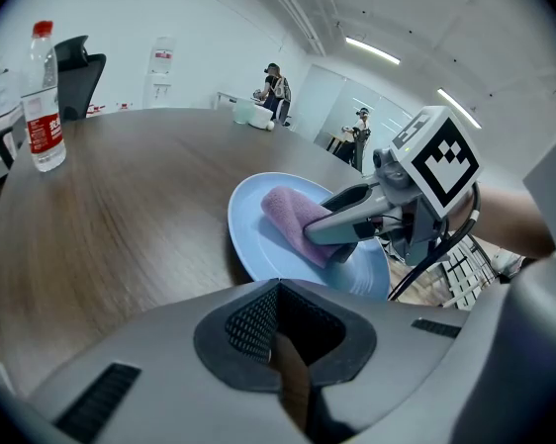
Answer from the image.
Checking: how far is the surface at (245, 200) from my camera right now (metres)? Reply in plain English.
Relative to the camera, the surface at (245, 200) sits at a depth of 0.198 metres.

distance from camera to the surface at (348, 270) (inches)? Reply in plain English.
The distance between the lens and the surface at (348, 270) is 7.7 inches.

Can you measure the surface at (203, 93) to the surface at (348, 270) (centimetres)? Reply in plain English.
The distance of the surface at (203, 93) from the surface at (348, 270) is about 310.5 centimetres.

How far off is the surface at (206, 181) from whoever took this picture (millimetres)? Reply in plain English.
From the lens, the surface at (206, 181) is about 223 millimetres away.

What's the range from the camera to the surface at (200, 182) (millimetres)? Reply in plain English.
The camera is separated from the surface at (200, 182) by 215 millimetres.

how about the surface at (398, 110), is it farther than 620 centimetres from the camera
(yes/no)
No.

